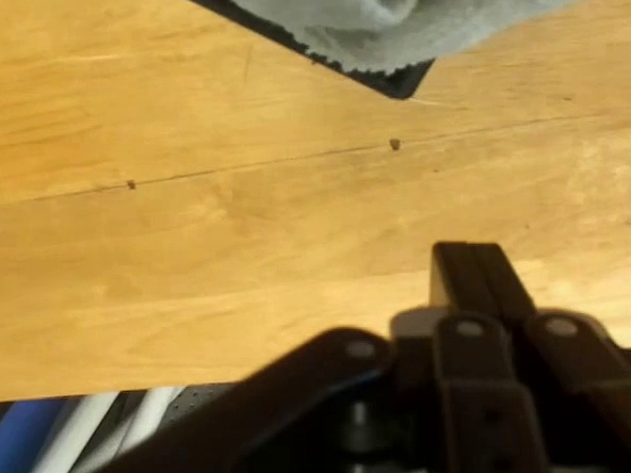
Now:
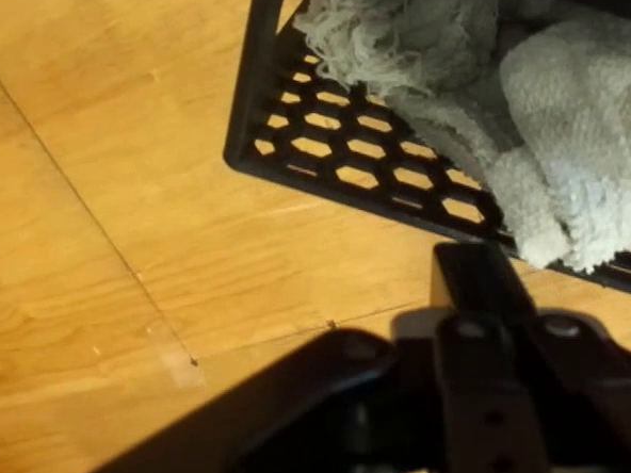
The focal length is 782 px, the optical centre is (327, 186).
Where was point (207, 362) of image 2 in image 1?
out of view
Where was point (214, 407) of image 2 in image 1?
on the gripper
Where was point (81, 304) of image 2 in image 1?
out of view
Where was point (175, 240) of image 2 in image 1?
out of view
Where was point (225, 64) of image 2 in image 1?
out of view
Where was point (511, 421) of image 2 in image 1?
on the gripper
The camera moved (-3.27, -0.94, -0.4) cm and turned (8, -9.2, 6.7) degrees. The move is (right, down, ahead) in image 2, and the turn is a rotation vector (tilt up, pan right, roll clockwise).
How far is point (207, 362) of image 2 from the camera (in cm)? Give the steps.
In image 1: out of view, so can't triangulate
Depth by eye ≈ 43.5 cm
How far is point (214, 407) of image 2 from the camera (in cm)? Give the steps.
In image 1: it moves with the camera, so can't triangulate
Depth by eye ≈ 10.6 cm
